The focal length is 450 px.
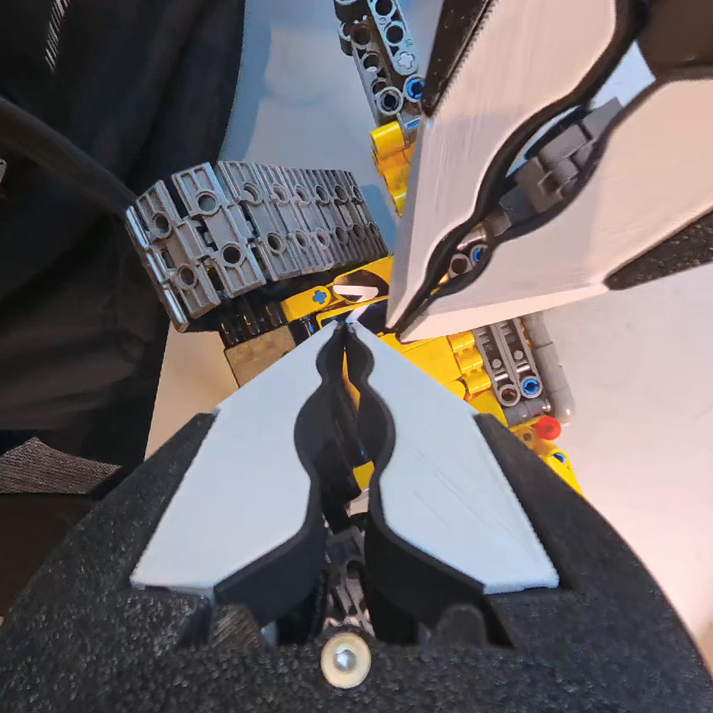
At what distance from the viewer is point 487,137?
10.2 cm

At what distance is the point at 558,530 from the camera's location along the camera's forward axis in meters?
0.07

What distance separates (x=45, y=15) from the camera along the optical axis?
14.4 cm

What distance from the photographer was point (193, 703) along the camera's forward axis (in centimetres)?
4.6

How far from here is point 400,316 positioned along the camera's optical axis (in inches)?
5.49

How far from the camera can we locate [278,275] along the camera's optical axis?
0.13 meters

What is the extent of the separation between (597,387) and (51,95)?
0.28 metres

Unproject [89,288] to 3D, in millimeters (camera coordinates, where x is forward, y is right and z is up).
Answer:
(204, -123, 31)

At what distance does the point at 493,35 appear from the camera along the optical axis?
9.4cm

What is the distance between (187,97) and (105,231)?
0.231 ft

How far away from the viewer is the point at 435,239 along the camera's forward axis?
0.12m

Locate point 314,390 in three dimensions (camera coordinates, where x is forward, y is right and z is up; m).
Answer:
(0.102, -0.010, -0.008)

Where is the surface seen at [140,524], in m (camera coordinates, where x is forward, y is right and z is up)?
(0.070, -0.035, -0.027)

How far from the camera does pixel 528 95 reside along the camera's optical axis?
0.10 meters
